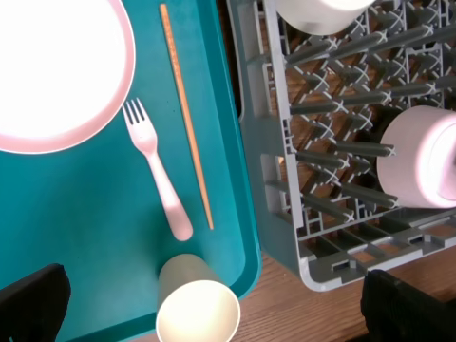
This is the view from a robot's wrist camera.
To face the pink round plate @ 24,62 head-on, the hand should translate 17.6cm to the left and 3.9cm up.
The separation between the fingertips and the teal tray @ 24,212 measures 28.1cm.
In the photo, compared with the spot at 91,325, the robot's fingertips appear higher.
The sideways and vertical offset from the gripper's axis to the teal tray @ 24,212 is 19.0cm to the left and 9.8cm down.
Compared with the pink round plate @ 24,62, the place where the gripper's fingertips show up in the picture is lower.
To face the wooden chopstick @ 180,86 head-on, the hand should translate 3.7cm to the left and 1.0cm up.
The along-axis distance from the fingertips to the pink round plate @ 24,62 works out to 22.4cm.
